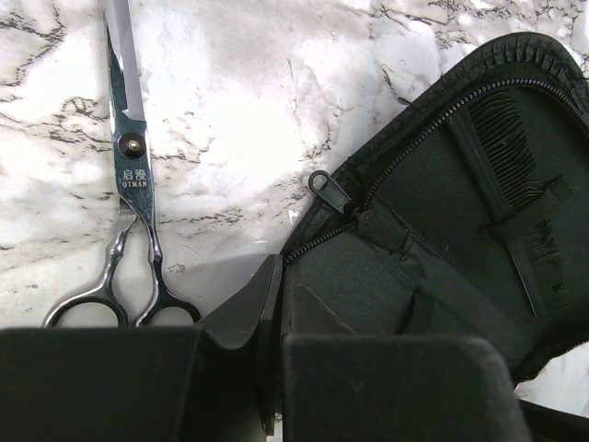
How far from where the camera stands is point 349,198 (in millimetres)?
157

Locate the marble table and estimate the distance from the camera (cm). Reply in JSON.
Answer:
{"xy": [277, 110], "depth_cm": 14.6}

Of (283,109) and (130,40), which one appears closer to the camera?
(130,40)

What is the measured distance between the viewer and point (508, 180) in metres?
0.164

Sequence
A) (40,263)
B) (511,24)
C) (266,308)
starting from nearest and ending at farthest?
(266,308) → (40,263) → (511,24)

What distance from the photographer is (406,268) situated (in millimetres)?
181

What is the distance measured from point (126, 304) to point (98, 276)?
0.014m

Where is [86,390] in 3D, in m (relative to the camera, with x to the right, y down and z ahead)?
(-0.018, 0.014, 0.030)

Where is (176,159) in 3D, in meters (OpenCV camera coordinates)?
(-0.044, -0.024, 0.130)

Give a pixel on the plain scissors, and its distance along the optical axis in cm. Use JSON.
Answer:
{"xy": [133, 175], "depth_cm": 11.8}

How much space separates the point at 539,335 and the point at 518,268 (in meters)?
0.074

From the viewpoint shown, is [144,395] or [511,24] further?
[511,24]

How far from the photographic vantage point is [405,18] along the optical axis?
171 mm

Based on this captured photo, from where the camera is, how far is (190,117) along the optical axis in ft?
0.428

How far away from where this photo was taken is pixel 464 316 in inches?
8.28

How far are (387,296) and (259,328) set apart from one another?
11.5cm

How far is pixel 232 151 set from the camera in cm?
13.9

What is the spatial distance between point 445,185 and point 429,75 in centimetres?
6.2

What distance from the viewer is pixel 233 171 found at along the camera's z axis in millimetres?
140
